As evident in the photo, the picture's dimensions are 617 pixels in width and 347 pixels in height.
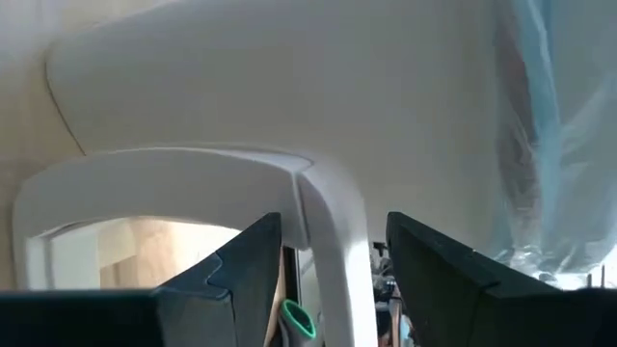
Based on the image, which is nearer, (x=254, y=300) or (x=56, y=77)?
(x=254, y=300)

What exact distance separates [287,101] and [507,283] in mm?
111

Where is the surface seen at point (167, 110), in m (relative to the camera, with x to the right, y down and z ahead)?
(-0.075, -0.034, 0.166)

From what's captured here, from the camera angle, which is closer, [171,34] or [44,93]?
[171,34]

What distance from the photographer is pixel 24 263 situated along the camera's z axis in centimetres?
16.4

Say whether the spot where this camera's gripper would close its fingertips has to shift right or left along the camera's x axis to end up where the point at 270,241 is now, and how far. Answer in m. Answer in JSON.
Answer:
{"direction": "left", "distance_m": 0.021}

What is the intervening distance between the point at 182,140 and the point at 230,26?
0.06 meters

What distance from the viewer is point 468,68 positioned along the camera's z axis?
0.387ft

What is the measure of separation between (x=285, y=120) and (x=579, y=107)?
0.11 metres

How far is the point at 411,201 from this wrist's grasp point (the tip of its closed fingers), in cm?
4.9

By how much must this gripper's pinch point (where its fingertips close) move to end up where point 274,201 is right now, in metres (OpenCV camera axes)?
(-0.022, -0.009, 0.001)

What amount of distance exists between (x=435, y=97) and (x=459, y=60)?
16 mm

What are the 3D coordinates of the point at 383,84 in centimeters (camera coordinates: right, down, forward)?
(3.1, -3.8, 13.0)

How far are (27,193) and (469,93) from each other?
0.694 ft

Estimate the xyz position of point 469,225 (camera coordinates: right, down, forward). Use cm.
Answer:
(7.1, 2.2, 13.7)

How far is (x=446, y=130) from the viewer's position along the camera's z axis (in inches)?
5.04

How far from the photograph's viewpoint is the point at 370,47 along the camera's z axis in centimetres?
12.7

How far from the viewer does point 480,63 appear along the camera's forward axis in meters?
0.12

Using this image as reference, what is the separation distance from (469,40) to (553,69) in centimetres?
3.0

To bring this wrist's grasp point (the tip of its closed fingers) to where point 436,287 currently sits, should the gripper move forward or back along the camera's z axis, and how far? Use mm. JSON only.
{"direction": "back", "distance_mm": 35}

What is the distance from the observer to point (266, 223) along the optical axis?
0.09 m

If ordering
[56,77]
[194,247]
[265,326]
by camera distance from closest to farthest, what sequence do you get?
[265,326], [56,77], [194,247]

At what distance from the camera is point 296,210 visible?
0.352 feet

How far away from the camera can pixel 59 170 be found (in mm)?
144

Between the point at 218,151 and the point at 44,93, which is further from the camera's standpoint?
the point at 44,93

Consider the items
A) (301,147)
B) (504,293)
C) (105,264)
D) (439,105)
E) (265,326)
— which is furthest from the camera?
(105,264)

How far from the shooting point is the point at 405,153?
13.6cm
